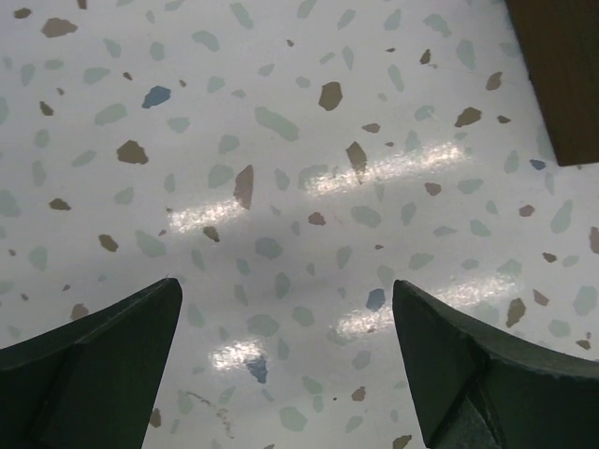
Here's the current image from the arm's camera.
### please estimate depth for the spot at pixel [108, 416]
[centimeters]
The depth is 9.3 cm.

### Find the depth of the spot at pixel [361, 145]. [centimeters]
The spot at pixel [361, 145] sits about 23.5 cm away.

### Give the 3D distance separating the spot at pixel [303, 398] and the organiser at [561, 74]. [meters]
That's roughly 0.255 m.

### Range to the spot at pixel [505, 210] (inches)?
Estimated at 9.5 in.

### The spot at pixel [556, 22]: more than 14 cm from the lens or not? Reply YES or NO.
YES

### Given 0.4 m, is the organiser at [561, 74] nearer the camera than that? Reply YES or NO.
YES

